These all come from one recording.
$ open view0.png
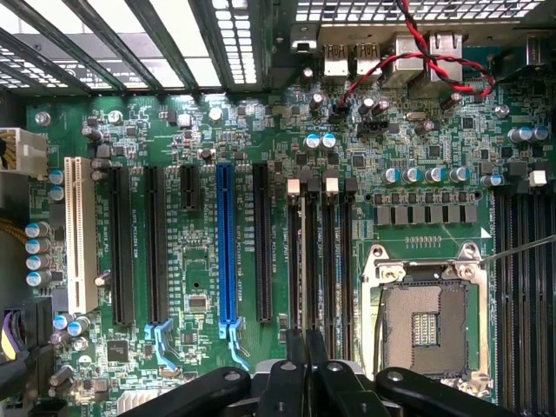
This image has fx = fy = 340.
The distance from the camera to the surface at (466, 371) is 20 cm.
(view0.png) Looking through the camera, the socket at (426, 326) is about 20 cm away.
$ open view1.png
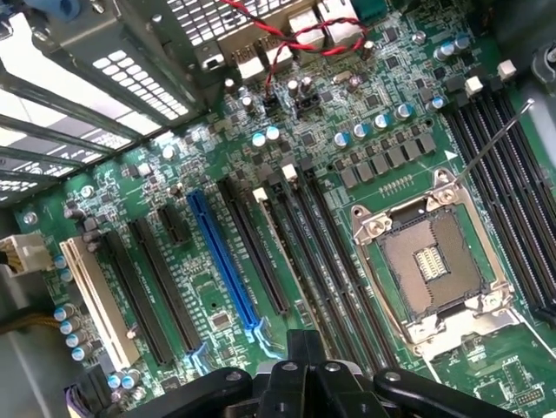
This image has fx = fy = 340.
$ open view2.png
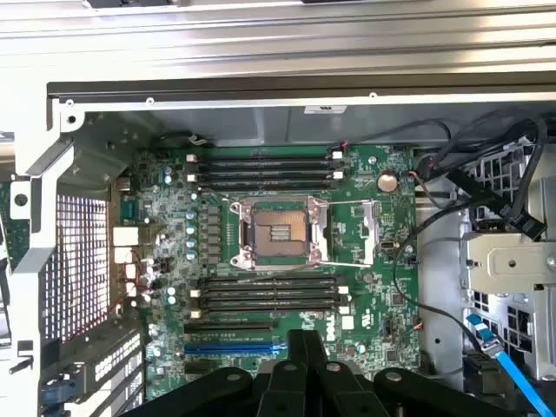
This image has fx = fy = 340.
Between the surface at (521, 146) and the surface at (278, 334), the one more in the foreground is the surface at (521, 146).
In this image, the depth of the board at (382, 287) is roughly 36 cm.
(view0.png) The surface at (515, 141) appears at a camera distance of 20 cm.
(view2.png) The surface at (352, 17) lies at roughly 38 cm from the camera.
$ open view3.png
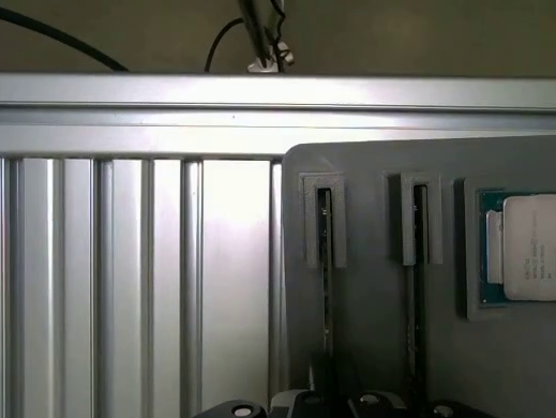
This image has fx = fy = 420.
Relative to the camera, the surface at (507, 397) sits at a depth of 17 cm.
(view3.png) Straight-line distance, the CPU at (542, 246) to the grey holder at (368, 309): 7 cm.
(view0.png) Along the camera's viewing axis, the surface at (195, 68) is 17 cm out.
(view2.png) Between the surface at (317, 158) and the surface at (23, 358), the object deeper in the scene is the surface at (317, 158).
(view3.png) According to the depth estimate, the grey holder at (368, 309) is 18 cm from the camera.
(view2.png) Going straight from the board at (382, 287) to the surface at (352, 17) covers 30 cm.
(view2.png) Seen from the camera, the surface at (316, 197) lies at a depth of 36 cm.
